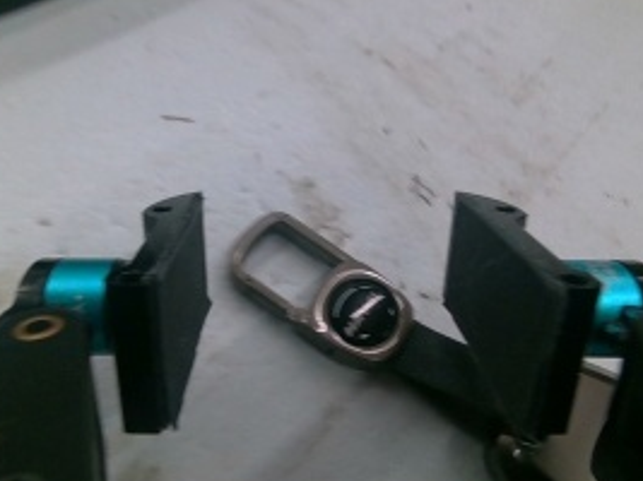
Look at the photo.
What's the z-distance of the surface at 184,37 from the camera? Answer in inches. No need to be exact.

6

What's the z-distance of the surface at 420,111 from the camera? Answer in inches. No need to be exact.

6

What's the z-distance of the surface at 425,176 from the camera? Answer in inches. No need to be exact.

6

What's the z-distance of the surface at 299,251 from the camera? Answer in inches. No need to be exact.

5

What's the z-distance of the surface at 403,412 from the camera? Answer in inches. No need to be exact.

5

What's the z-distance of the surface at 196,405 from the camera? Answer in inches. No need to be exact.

4

